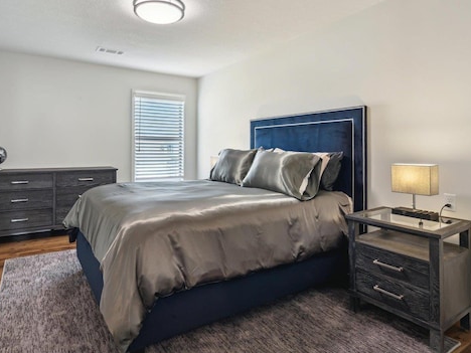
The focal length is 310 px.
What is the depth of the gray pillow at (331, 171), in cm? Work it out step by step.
Opposite edges: (338, 151), (325, 190)
Real size ≈ 37.6 cm
Size in the image = √((338 − 325)² + (190 − 151)²) = 41 px
Distance = focal length × real size ÷ size in the image = 310 × 37.6 ÷ 41 = 284.3 cm
